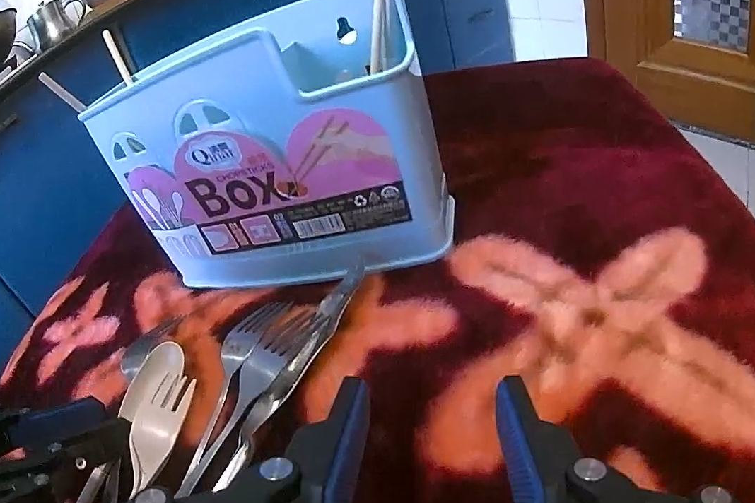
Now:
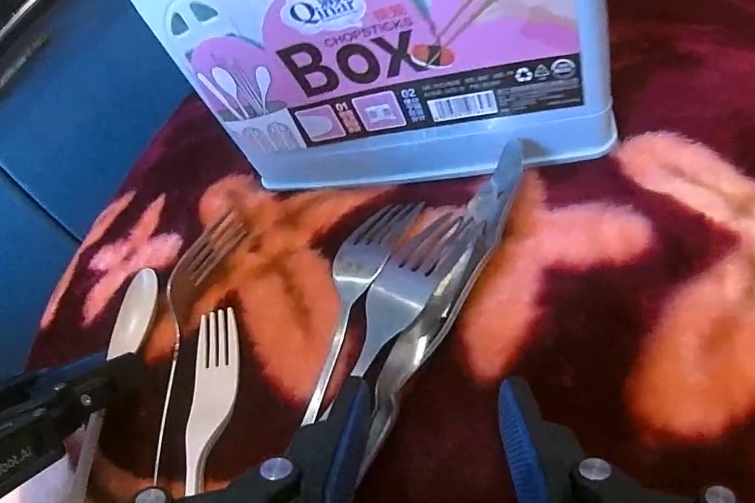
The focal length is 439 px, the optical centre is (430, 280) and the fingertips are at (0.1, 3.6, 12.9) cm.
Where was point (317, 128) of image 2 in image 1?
[218, 241]
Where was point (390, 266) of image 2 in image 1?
[258, 348]
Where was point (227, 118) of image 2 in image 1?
[155, 227]
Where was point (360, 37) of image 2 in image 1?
[240, 176]
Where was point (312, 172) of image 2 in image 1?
[217, 274]
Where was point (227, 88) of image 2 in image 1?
[153, 205]
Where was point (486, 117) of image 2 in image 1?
[338, 234]
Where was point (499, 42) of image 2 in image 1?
[339, 176]
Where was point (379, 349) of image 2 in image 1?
[245, 408]
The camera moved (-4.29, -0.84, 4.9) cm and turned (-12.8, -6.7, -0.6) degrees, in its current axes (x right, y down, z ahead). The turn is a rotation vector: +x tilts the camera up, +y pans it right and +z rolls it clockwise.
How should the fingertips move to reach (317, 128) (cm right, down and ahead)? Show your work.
Match in image 1: (218, 241)
Lens distortion: too large to triangulate
Depth ≈ 17.4 cm
Right of the camera ≈ -4.8 cm
Down from the camera ≈ -6.5 cm
Offset = (right, down, depth) − fingertips = (-4.8, -6.5, 17.4) − (0.1, 3.6, 12.9) = (-4.9, -10.1, 4.5) cm
Between the fingers? no
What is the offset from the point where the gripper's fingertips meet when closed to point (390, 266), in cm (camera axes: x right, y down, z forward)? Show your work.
Match in image 1: (258, 348)
Lens distortion: too large to triangulate
Depth ≈ 15.6 cm
Right of the camera = (x − centre x) × depth ÷ focal length = (390 − 430) × 15.6 ÷ 439 = -1.4 cm
Down from the camera = (y − centre y) × depth ÷ focal length = (266 − 280) × 15.6 ÷ 439 = -0.5 cm
Offset = (right, down, depth) − fingertips = (-1.4, -0.5, 15.6) − (0.1, 3.6, 12.9) = (-1.5, -4.1, 2.7) cm
Between the fingers? no
